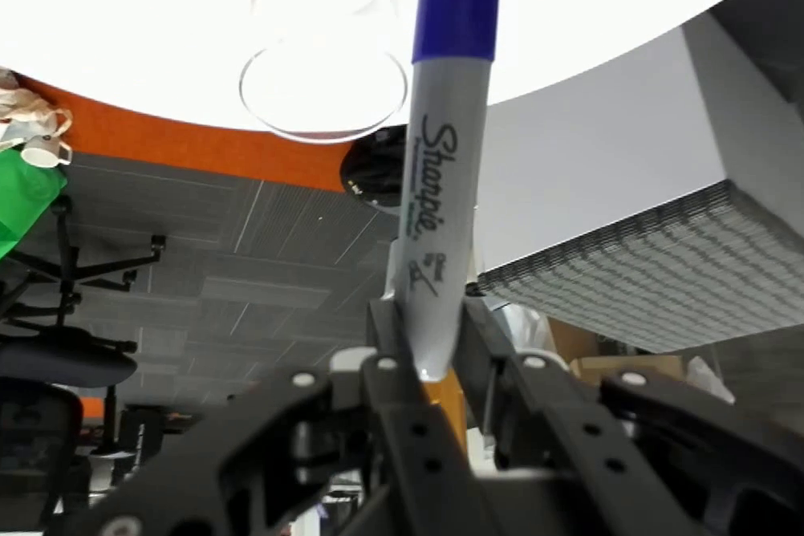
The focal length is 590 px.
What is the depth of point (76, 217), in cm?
223.2
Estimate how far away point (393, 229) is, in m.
2.31
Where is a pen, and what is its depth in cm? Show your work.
Position in the image: (445, 184)
Endpoints: (403, 176), (478, 183)
Size in pixels = √((478 - 403)² + (183 - 176)²) = 75 px
Actual size ≈ 1.9 cm
Depth = focal length × actual size / size in pixels = 590 × 1.9 / 75 = 14.9 cm
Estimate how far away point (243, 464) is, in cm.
9.8
